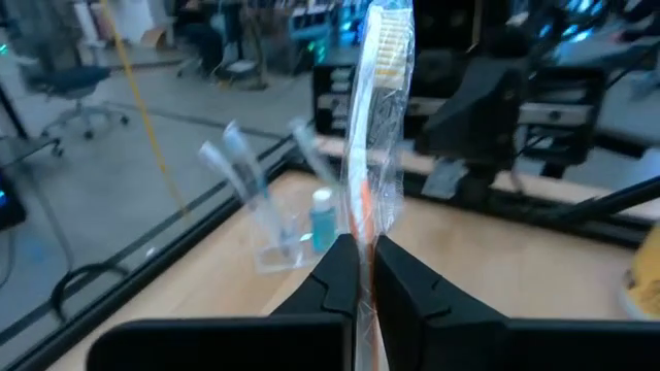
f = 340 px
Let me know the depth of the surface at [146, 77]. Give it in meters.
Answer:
4.71
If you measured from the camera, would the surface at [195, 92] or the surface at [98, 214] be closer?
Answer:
surface at [98, 214]
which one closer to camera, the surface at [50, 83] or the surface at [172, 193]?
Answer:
surface at [172, 193]
